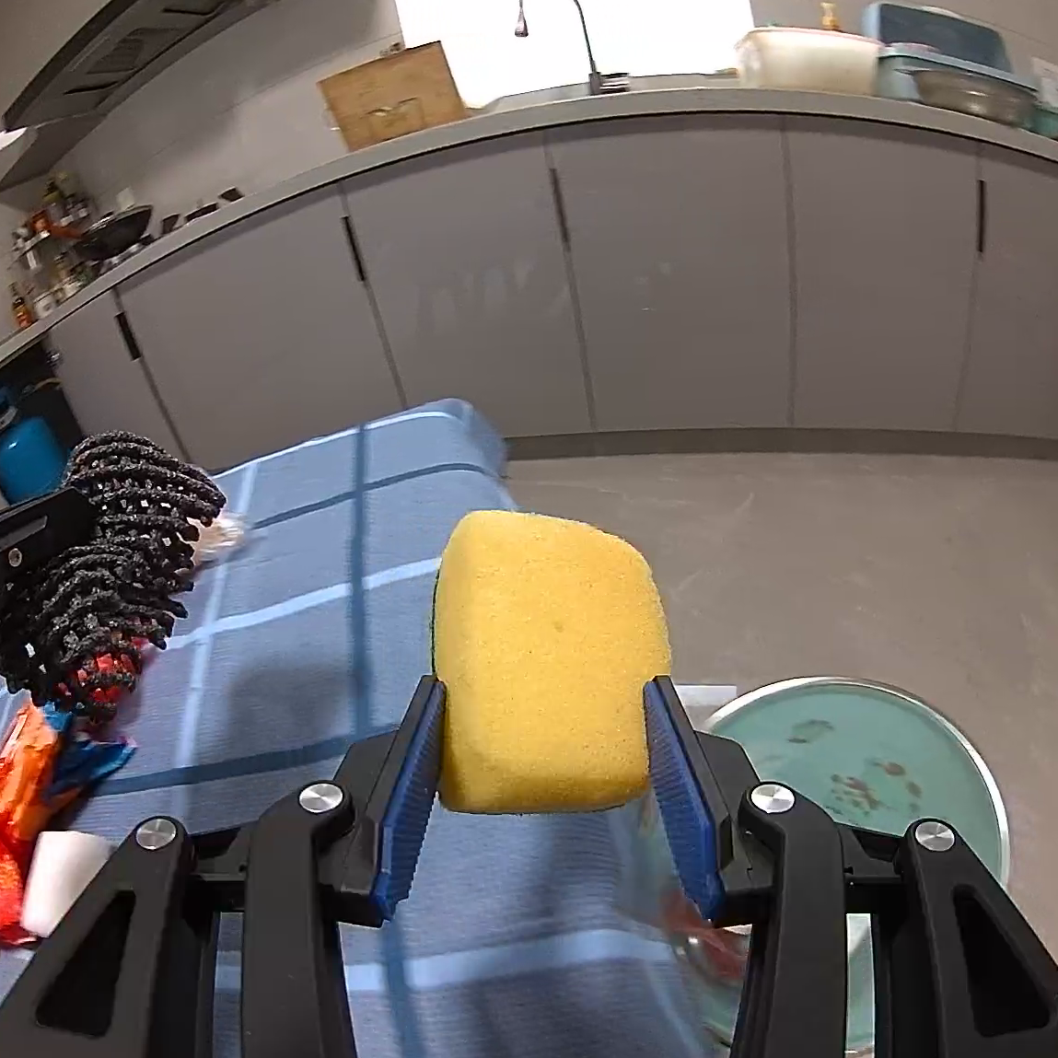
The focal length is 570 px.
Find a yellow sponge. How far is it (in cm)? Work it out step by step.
Position in the image: (546, 626)
Edges: (435, 662), (669, 662)
Size in pixels = 669 − 435 = 234 px
Actual size ≈ 5.4 cm
Distance from the camera = focal length × actual size ÷ size in pixels = 570 × 5.4 ÷ 234 = 13.2 cm
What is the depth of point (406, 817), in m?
0.082
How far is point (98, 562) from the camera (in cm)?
13.3
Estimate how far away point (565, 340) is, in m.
1.102
